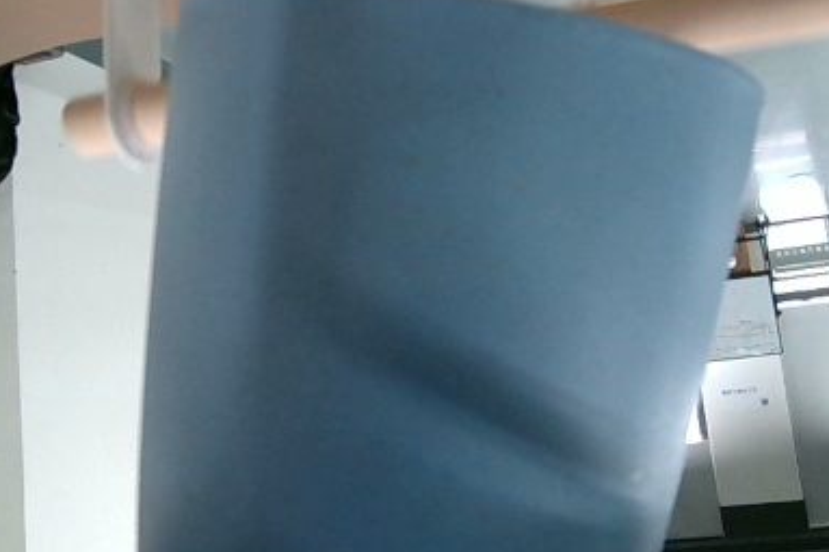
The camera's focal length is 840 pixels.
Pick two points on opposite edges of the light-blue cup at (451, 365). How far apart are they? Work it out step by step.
True size ≈ 6.1 cm
Opposite edges: (149, 332), (696, 392)
Size in pixels = √((696 − 149)² + (392 − 332)²) = 550 px
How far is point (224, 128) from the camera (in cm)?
8.2
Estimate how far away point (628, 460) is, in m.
0.089
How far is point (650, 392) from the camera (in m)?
0.089
